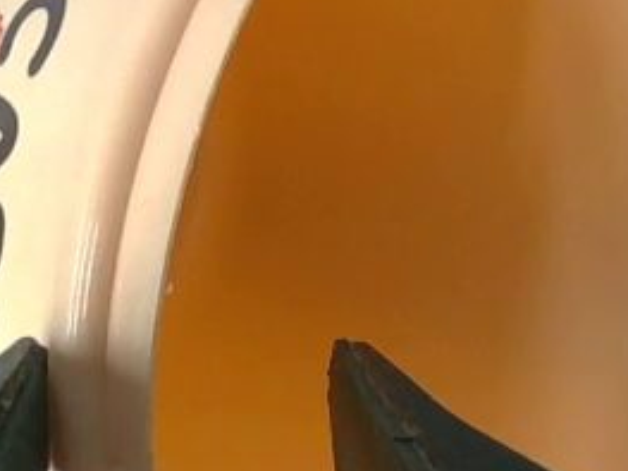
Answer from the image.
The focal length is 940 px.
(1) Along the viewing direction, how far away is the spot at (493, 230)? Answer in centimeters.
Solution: It's 26.2 cm away.
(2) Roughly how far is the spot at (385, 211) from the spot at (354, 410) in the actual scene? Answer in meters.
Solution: Somewhere around 0.137 m.
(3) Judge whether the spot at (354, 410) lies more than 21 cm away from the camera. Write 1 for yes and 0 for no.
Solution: 0
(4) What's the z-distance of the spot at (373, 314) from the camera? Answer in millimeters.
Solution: Depth: 258 mm.
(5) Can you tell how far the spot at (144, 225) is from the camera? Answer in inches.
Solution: The spot at (144, 225) sits about 4.9 in away.
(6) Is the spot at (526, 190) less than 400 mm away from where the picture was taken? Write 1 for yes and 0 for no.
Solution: 1
